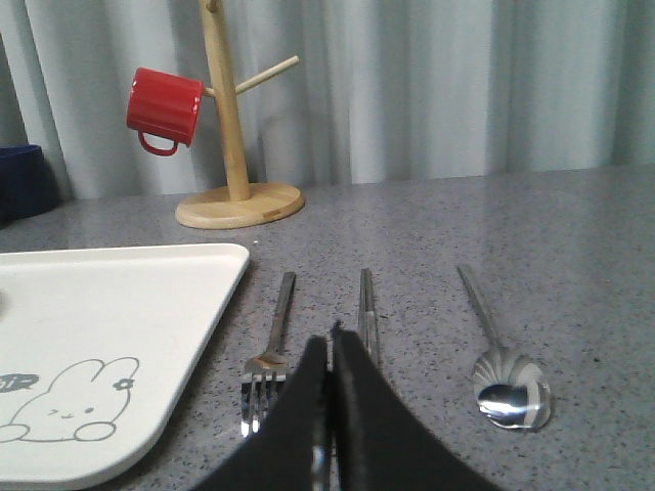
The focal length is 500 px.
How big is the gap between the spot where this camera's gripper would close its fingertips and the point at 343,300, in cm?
25.4

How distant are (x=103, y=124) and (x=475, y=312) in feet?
1.845

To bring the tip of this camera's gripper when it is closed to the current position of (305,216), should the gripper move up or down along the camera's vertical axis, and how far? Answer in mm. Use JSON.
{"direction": "up", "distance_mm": 51}

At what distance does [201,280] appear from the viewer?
415mm

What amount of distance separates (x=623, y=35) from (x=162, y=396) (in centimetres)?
64.2

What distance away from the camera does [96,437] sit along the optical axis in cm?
25.1

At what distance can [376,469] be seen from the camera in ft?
0.213

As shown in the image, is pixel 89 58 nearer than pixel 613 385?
No

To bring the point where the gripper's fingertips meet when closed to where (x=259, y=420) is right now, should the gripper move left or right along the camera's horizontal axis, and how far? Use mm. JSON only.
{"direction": "left", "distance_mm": 34}

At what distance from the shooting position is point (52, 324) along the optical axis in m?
0.365

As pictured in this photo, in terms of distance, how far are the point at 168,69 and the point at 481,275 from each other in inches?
18.16

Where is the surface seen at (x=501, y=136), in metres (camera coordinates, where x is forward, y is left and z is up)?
(0.658, -0.231, 0.126)

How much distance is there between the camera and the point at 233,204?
0.583m

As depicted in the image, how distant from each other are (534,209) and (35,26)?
62.8cm

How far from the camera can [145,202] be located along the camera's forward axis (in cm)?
66.1

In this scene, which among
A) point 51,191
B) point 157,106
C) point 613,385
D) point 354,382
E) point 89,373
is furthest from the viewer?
point 51,191

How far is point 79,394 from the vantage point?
0.286 m

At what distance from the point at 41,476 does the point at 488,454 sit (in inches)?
7.54

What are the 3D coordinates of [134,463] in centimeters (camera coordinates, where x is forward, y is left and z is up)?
(23.6, 8.8, -10.7)

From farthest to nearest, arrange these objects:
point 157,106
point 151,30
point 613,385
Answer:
point 151,30 > point 157,106 > point 613,385

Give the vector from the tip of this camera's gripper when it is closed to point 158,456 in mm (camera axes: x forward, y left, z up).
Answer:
(122, 81, -73)

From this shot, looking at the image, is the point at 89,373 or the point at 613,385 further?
the point at 89,373

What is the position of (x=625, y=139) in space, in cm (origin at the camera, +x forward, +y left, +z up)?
(65.5, -38.8, 12.1)

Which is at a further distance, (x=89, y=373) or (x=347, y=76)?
(x=347, y=76)

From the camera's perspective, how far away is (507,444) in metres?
0.230

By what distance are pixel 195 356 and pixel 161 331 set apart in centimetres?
6.5

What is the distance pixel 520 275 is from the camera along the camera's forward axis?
38.6cm
